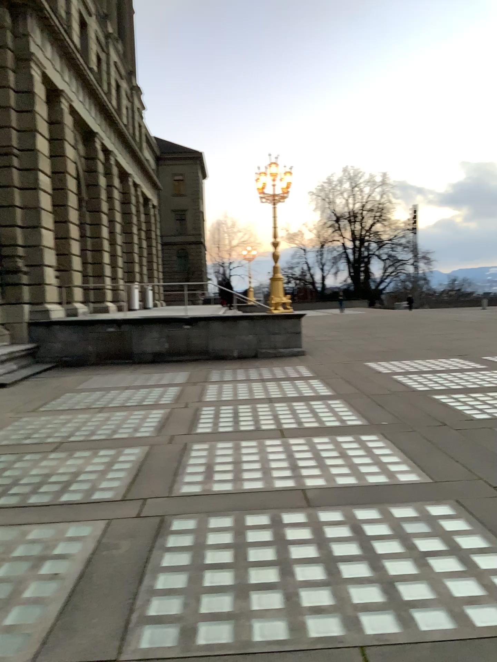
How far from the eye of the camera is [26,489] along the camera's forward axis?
491cm

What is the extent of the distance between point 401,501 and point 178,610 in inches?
79.4

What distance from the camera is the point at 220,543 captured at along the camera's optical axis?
11.9ft

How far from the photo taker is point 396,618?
9.01ft

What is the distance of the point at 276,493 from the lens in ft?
14.8

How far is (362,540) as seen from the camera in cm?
360

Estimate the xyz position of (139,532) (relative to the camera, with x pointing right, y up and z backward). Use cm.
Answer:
(-75, -146, -388)

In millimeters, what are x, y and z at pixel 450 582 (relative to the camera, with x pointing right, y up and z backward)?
(1124, -1431, -3066)

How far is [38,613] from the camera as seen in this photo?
2.92m

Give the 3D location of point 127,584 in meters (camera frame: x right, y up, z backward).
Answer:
(-0.69, -1.50, -3.18)

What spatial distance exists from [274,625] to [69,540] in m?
1.73

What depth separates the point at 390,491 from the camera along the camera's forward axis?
4.42 meters

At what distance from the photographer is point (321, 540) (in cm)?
361

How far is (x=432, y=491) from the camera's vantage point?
14.4ft
